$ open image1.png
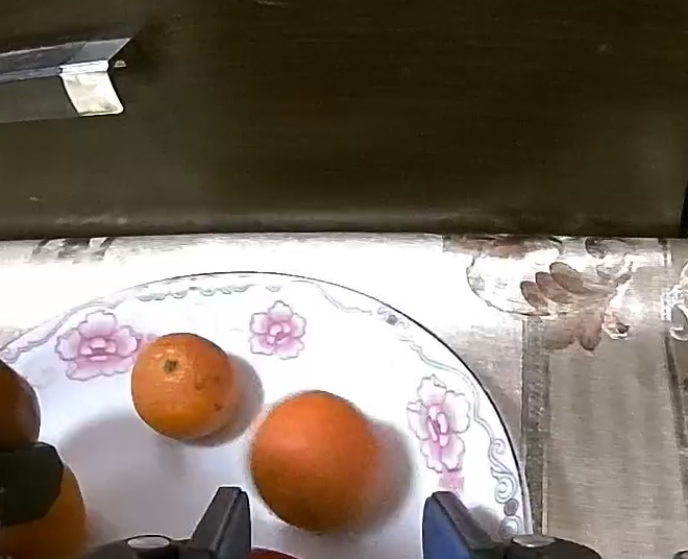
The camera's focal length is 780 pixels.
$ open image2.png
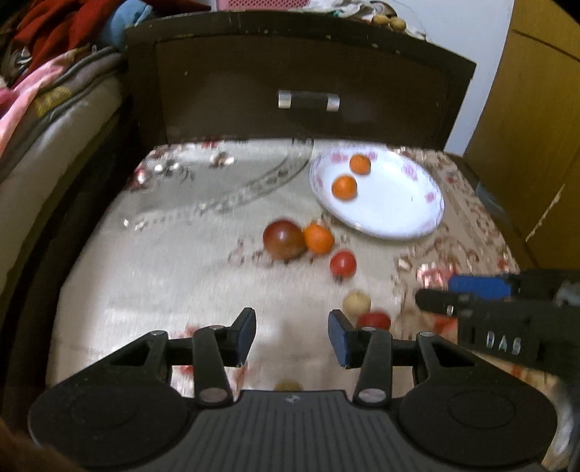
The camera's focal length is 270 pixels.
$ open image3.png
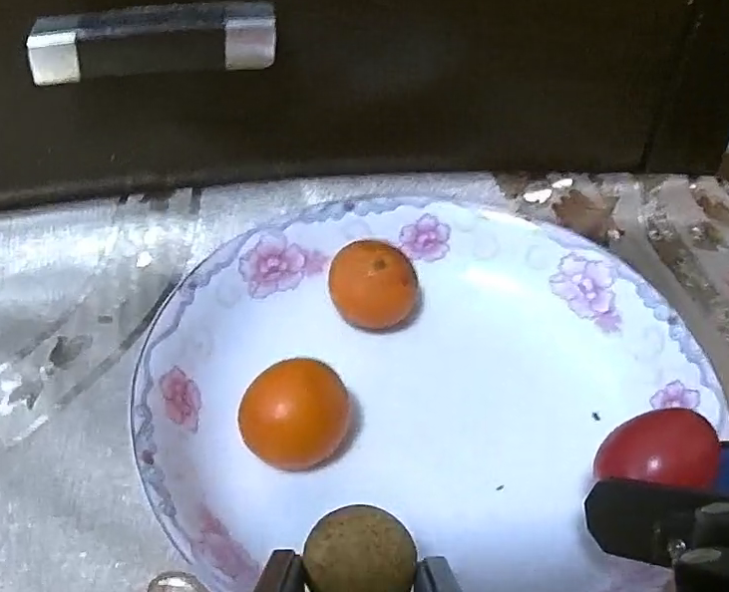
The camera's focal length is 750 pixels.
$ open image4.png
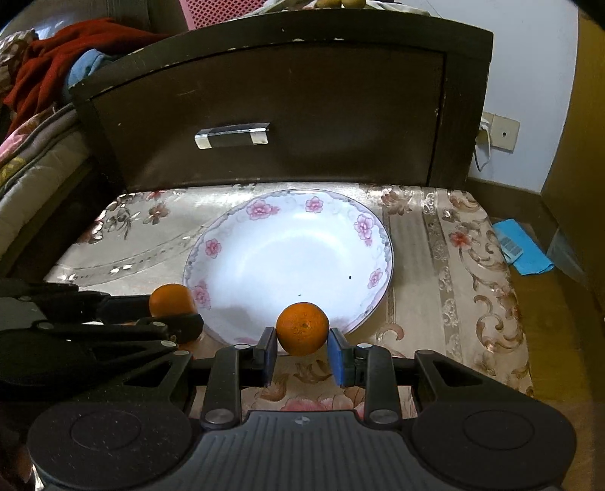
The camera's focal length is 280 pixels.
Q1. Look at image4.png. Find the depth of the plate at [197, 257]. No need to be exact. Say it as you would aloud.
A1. Ten inches.

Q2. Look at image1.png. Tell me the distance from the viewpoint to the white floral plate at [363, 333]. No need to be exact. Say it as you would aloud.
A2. Eight inches.

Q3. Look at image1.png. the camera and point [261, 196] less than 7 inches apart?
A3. Nope.

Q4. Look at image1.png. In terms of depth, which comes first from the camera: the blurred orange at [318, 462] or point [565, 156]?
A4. The blurred orange at [318, 462].

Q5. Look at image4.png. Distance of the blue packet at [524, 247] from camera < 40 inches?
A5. Yep.

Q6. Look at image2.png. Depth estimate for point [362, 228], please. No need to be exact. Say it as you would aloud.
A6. Eleven inches.

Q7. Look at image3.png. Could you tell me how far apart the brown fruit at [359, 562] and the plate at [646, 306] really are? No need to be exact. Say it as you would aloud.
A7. Six inches.

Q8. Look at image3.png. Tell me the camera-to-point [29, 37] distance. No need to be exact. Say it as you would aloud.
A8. Nine inches.

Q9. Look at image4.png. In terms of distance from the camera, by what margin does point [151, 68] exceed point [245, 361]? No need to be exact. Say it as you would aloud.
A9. Five inches.

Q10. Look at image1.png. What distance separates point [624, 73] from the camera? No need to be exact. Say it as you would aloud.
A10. Eight inches.

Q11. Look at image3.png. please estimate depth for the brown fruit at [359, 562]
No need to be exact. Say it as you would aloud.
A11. Five inches.

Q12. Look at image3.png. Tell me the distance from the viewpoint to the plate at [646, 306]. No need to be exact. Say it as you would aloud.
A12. Ten inches.

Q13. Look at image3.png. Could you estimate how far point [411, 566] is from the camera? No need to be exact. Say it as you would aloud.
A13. Six inches.

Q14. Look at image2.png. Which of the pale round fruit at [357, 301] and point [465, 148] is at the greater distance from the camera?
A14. Point [465, 148].

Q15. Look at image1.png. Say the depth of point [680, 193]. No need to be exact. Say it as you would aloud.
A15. Nine inches.

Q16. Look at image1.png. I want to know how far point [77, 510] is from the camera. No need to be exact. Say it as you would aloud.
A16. Eight inches.

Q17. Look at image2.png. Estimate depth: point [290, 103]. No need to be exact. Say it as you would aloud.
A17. Fourteen inches.

